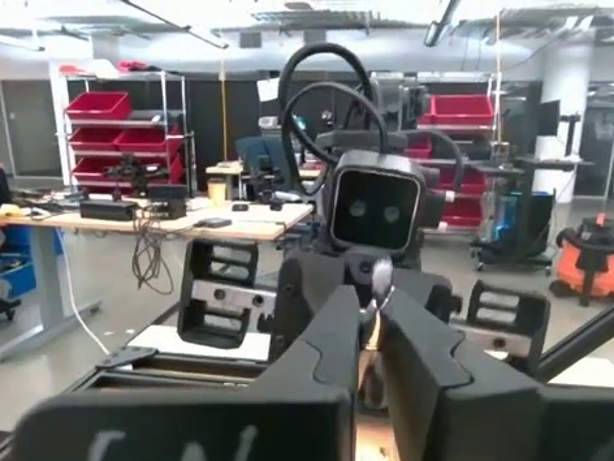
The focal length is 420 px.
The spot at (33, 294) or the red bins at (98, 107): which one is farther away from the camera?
the red bins at (98, 107)
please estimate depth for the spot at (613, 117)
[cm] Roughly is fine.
441 centimeters
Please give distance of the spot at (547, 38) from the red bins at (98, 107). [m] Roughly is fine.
4.77 meters
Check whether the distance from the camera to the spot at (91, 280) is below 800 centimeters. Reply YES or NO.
YES
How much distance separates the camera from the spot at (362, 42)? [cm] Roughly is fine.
454 centimeters
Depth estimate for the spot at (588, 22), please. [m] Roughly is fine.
4.22 meters
